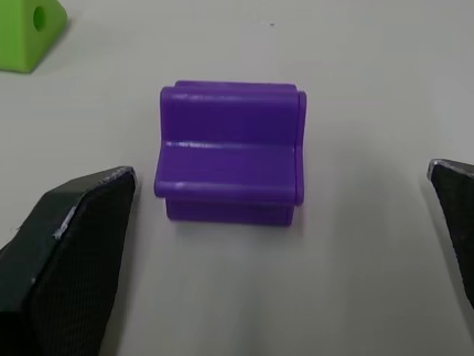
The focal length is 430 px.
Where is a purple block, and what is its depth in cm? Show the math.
Pixel: (230, 160)
Opposite edges: (160, 151), (302, 155)
Size in pixels = sqrt((302 - 160)^2 + (155 - 151)^2) = 142 px
Actual size: about 3.2 cm
Depth = focal length * actual size / size in pixels = 430 * 3.2 / 142 = 9.7 cm
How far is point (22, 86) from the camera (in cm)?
13.1
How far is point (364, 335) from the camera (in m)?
0.086
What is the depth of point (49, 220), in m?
0.067
